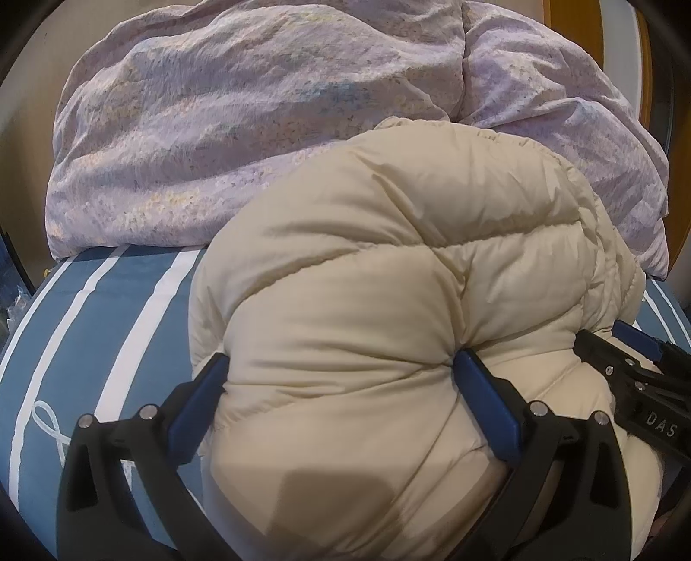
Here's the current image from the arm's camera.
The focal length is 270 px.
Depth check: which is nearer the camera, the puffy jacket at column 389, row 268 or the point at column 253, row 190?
the puffy jacket at column 389, row 268
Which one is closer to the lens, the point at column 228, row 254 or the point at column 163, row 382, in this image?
the point at column 228, row 254
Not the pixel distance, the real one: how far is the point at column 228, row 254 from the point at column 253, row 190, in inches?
6.1 inches
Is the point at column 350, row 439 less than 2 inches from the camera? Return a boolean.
false
